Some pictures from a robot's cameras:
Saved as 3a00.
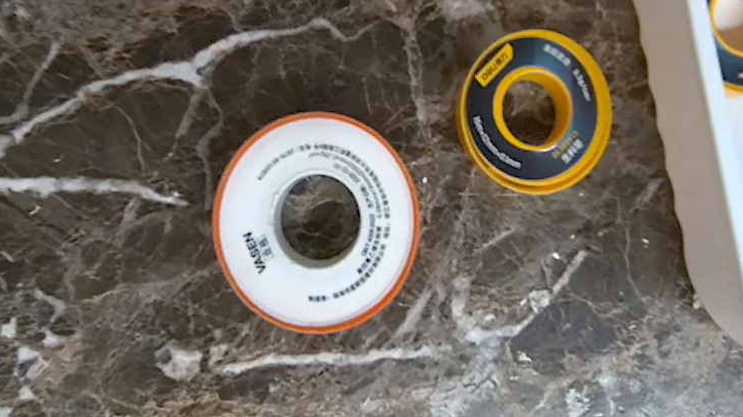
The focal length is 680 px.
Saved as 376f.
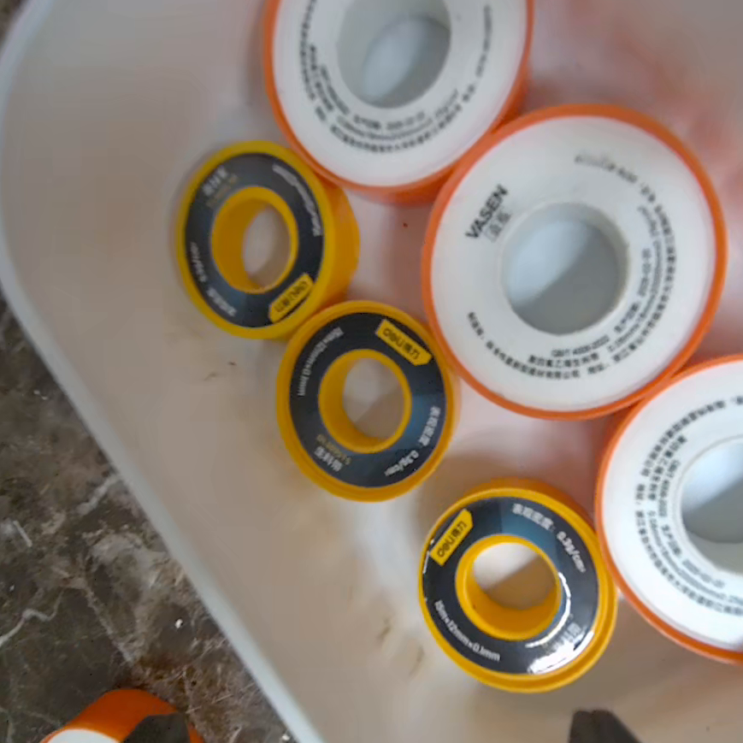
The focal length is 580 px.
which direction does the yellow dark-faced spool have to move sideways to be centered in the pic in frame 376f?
right
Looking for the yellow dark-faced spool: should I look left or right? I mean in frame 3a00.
right
